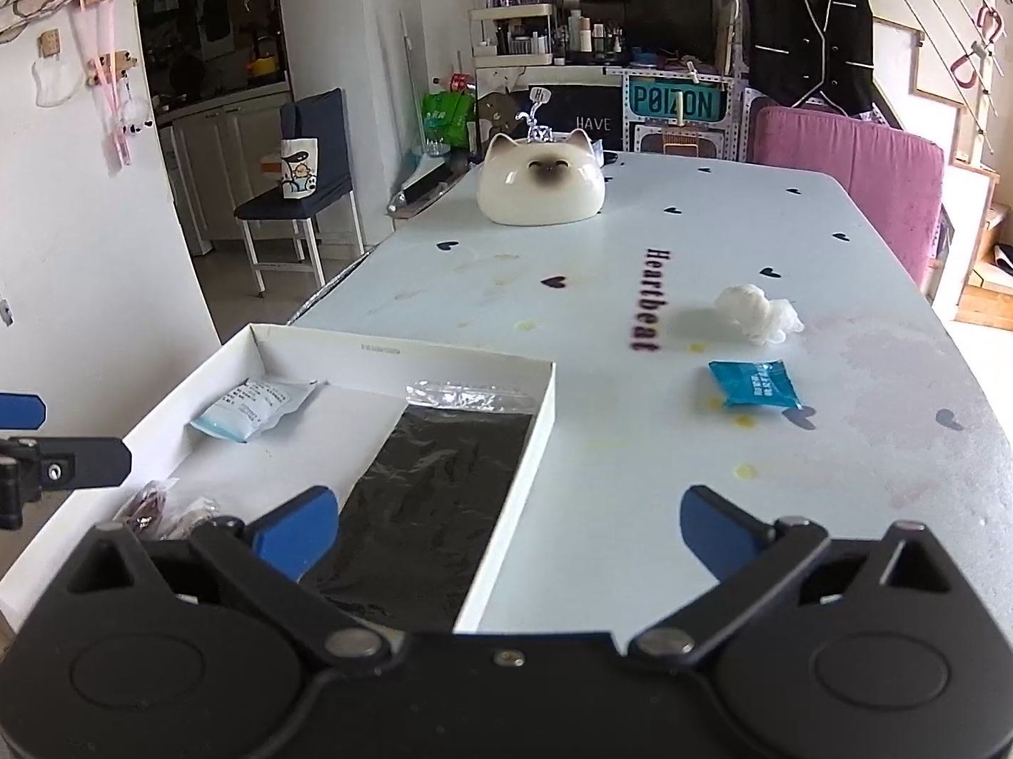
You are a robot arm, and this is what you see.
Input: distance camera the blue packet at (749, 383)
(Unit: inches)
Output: From where the picture was taken, the blue packet at (749, 383) is about 14.7 in away.
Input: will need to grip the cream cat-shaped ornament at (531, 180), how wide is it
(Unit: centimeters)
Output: Side to side, the width of the cream cat-shaped ornament at (531, 180) is about 11.1 cm.
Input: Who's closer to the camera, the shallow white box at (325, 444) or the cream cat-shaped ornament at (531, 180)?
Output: Checking the shallow white box at (325, 444) against the cream cat-shaped ornament at (531, 180), the one with less depth is the shallow white box.
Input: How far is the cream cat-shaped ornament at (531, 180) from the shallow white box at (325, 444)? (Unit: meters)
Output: The actual distance between the cream cat-shaped ornament at (531, 180) and the shallow white box at (325, 444) is close to 0.438 m.
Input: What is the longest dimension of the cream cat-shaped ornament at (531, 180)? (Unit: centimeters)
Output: The longest measurement of the cream cat-shaped ornament at (531, 180) is around 16.3 cm.
